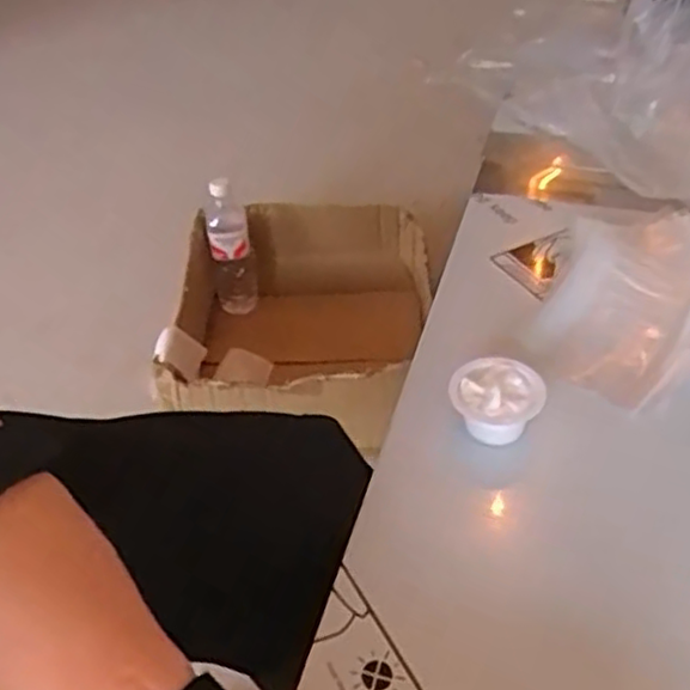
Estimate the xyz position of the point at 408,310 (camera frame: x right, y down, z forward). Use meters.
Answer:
(0.105, -0.058, 1.281)

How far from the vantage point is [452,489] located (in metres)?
0.446

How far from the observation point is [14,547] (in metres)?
0.268

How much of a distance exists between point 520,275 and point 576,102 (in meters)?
0.281

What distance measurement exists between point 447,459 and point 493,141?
0.407m

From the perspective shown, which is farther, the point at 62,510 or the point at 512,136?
the point at 512,136

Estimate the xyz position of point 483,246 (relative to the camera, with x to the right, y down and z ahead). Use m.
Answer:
(0.110, -0.077, 0.611)

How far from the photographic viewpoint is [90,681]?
0.265 m

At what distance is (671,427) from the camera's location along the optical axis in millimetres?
464

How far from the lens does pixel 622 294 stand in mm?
527

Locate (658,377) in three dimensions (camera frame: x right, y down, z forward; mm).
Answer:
(195, 20, 483)

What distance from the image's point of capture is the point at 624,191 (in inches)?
25.62

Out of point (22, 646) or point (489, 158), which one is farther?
point (489, 158)

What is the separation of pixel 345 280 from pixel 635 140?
27.17 inches

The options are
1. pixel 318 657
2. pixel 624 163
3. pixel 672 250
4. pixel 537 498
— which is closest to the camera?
pixel 318 657

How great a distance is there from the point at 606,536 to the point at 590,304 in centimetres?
17.4

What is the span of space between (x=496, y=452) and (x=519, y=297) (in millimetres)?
150

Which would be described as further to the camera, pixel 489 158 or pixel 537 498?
pixel 489 158

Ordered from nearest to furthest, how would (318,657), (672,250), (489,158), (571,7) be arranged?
(318,657) → (672,250) → (489,158) → (571,7)

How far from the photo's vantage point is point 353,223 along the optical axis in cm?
122.2

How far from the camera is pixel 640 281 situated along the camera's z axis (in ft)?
1.739

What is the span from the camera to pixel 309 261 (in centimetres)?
126.2

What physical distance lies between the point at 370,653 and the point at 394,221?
2.959ft
